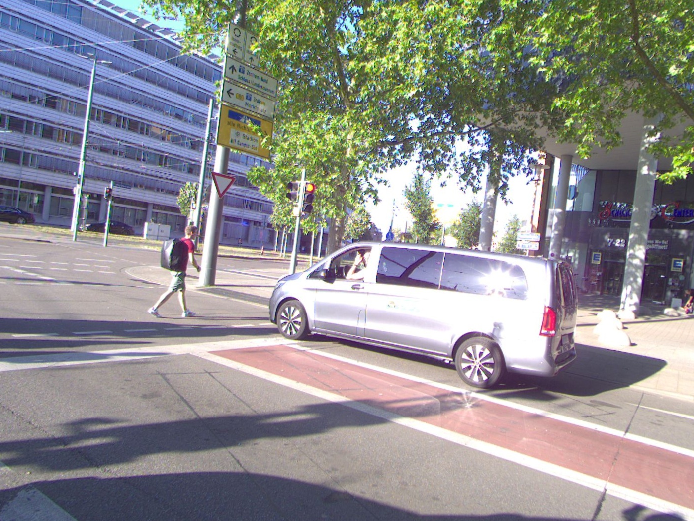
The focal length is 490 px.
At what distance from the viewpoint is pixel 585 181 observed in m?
38.9

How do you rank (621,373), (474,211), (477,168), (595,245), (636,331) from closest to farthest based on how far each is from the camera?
1. (621,373)
2. (636,331)
3. (477,168)
4. (595,245)
5. (474,211)

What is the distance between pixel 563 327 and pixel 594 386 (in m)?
1.90

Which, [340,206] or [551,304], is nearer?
[551,304]

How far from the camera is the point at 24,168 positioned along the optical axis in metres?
55.1

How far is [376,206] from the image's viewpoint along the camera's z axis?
56.0 ft

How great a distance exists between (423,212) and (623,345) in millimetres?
25337

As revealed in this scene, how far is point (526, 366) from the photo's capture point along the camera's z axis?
6.26m

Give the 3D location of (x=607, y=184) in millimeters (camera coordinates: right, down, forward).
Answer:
(21024, -5880, 38209)

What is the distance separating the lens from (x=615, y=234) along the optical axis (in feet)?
109

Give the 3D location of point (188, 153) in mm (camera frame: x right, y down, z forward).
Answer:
(-21797, -14385, 69948)

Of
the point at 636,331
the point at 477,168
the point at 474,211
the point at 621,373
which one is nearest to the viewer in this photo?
the point at 621,373

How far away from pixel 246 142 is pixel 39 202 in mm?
57145

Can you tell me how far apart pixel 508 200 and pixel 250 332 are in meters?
14.3

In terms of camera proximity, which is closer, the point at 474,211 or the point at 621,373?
the point at 621,373

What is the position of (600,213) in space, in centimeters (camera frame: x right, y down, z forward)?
(1975, -354, 3695)

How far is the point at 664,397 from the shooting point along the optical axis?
23.9ft

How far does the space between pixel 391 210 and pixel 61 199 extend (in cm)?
3837

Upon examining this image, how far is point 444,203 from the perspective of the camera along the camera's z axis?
1953 inches

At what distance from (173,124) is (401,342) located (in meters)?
67.5

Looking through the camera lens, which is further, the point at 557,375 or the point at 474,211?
the point at 474,211

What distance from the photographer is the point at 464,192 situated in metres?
19.4

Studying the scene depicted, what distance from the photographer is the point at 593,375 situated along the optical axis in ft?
27.4
